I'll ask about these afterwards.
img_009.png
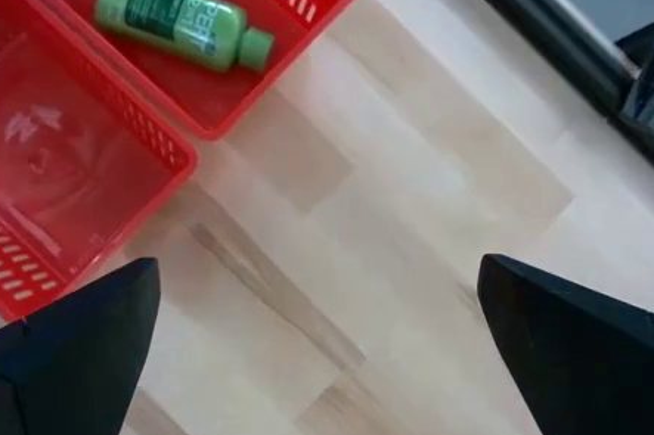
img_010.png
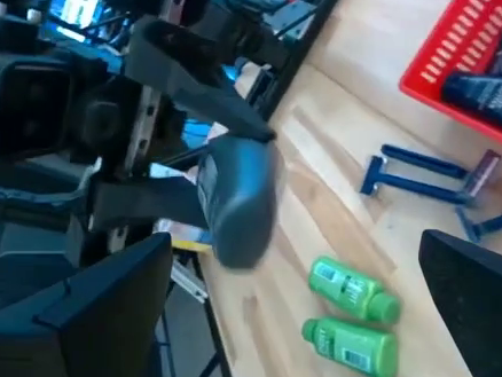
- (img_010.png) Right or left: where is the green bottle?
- Right.
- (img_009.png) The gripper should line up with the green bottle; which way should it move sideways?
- Left.
